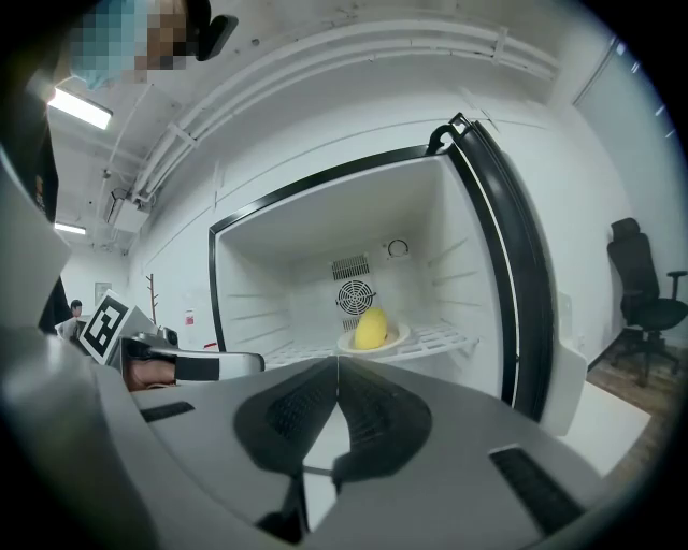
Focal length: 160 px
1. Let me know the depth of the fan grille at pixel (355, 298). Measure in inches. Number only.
14.7
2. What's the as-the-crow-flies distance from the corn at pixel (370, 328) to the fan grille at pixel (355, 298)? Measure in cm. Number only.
13.5
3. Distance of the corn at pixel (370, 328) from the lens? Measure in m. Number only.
0.243
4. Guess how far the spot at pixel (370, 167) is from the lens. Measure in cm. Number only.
17.7
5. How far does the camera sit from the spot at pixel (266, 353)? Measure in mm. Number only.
288
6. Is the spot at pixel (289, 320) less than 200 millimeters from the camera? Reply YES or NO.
NO
